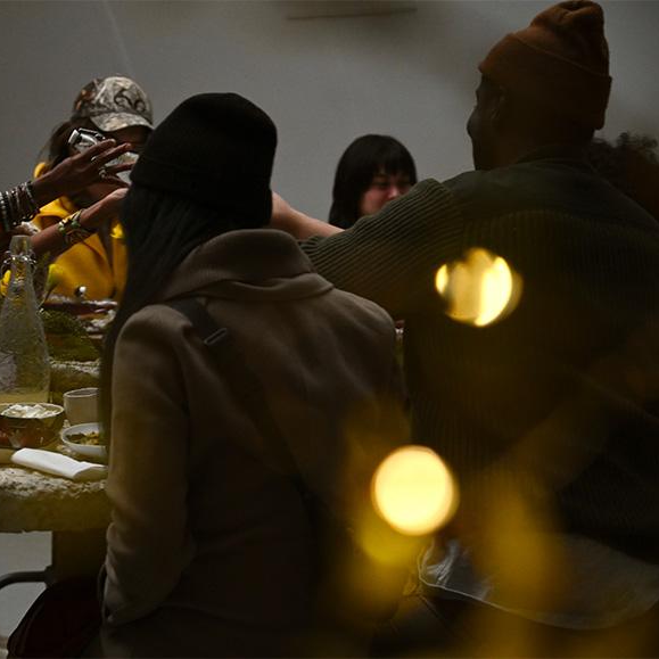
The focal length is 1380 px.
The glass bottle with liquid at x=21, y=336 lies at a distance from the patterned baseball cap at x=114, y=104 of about 1.24m.
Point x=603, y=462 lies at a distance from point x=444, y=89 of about 1.66m.
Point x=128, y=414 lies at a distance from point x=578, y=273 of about 0.76m.
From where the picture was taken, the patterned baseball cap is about 3.52m away.
